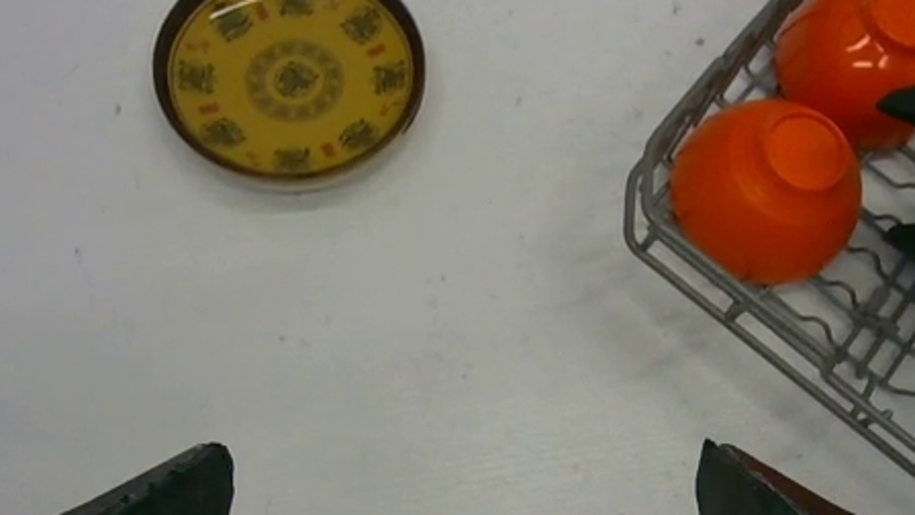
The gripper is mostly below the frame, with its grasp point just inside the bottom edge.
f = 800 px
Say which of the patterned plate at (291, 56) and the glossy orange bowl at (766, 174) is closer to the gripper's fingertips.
glossy orange bowl
